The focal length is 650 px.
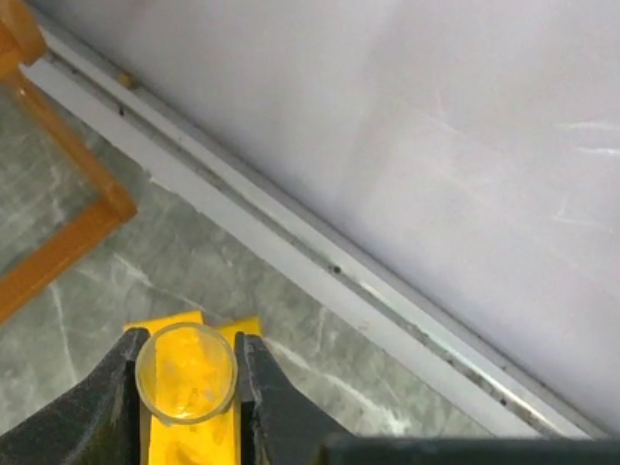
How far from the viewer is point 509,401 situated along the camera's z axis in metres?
0.429

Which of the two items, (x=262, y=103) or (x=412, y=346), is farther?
(x=412, y=346)

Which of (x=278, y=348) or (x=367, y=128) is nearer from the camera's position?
(x=367, y=128)

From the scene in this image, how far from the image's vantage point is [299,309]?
41.2 centimetres

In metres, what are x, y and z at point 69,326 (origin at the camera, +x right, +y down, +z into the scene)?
(-0.151, 0.058, 0.385)

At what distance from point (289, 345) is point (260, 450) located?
0.326 m

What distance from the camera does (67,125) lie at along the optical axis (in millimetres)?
389

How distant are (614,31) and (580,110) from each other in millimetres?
39

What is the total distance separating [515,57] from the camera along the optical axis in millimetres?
246

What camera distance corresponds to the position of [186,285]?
40.5 cm

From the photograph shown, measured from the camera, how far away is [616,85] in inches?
9.07

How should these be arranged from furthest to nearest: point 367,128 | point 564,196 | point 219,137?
1. point 219,137
2. point 367,128
3. point 564,196

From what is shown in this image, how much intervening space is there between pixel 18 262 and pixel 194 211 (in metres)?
0.117

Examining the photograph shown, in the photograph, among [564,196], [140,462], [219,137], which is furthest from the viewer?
[219,137]

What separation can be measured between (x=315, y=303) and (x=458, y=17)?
0.214 m

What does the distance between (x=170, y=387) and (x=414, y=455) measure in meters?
0.098

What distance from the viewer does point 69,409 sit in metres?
0.092

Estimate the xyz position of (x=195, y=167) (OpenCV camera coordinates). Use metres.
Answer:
(-0.082, -0.046, 0.452)

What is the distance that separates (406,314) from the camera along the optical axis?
1.447 feet

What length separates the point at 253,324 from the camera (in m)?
0.396

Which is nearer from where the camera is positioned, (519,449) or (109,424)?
(519,449)

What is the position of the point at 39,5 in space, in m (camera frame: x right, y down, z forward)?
(-0.207, -0.174, 0.479)

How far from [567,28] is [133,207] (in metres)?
0.257
